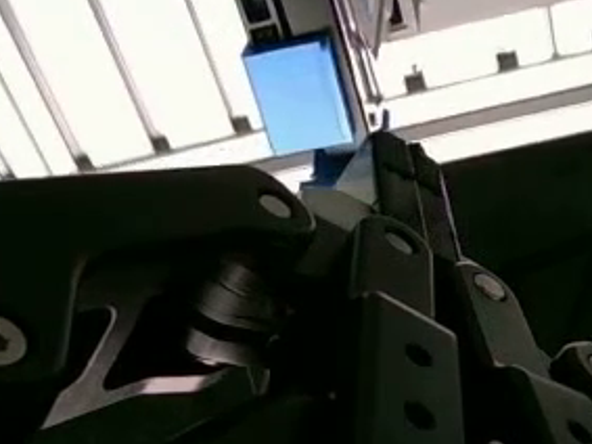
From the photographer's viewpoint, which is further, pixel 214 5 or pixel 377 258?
pixel 214 5

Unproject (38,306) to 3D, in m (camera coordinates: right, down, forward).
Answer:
(-0.024, 0.008, 0.079)

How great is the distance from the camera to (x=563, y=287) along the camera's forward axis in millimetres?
1369

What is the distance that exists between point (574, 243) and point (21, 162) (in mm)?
1096

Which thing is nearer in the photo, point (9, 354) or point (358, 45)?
point (9, 354)

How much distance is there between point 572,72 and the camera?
346 mm

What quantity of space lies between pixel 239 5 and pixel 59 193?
0.337 feet

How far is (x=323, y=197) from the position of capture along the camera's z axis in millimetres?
138

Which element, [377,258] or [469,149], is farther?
[469,149]

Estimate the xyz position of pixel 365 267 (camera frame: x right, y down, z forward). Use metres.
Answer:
(0.009, 0.006, 0.110)

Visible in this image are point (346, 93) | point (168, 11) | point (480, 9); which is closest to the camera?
point (346, 93)

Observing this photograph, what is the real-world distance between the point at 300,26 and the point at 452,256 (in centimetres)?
7.8

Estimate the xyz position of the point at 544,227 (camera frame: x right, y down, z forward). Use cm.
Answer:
(40.1, 0.9, 131.4)

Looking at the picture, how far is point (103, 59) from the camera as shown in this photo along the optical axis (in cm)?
36.6

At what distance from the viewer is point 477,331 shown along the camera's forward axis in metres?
0.11

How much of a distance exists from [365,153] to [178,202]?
5.9 centimetres

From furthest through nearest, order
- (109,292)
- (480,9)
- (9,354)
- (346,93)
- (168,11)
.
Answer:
(168,11) → (480,9) → (346,93) → (109,292) → (9,354)

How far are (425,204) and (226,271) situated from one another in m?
0.05

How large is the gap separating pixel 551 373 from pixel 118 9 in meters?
0.28

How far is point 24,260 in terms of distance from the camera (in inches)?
3.30

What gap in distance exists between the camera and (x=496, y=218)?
1316 millimetres

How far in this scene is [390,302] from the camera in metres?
0.10

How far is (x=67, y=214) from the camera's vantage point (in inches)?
3.67
